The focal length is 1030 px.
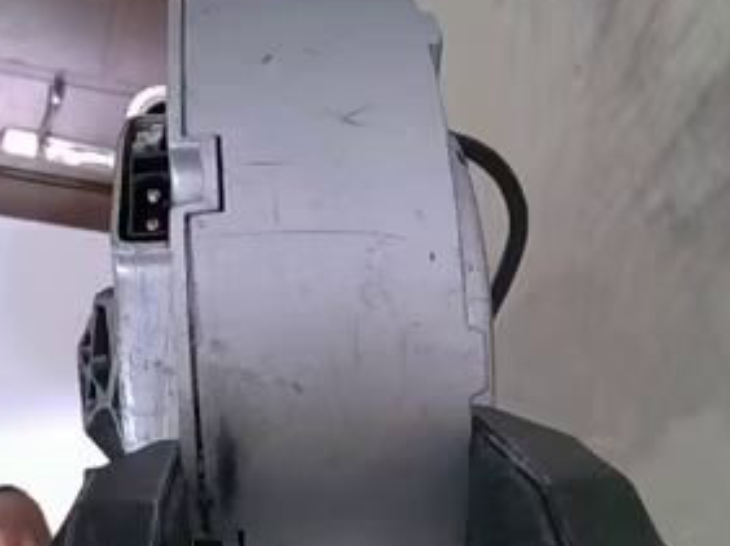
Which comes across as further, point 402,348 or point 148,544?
point 402,348

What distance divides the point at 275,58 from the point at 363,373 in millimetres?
37

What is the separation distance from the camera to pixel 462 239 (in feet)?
0.33

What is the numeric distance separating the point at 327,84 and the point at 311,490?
0.140 ft

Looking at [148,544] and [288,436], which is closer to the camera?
[148,544]

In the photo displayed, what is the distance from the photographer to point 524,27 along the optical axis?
0.39 m

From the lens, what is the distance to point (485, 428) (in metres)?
0.09

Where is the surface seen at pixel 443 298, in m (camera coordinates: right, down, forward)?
(0.007, 0.003, 0.098)

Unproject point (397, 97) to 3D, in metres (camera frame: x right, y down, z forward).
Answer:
(0.003, -0.018, 0.109)

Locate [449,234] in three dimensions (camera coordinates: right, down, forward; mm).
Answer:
(8, -4, 100)

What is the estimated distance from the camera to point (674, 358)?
0.27 metres

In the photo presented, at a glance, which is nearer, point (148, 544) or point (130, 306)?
point (148, 544)

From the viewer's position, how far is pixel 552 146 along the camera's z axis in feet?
1.15

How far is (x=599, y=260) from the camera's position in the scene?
0.31m

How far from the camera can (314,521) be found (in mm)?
96

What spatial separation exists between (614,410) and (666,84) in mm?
89

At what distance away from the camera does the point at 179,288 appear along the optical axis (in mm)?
95

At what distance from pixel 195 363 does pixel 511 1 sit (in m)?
0.33

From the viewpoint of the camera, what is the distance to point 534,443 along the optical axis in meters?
0.09

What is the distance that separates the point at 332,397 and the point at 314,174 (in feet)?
0.07

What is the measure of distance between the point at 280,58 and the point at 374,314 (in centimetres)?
3.2
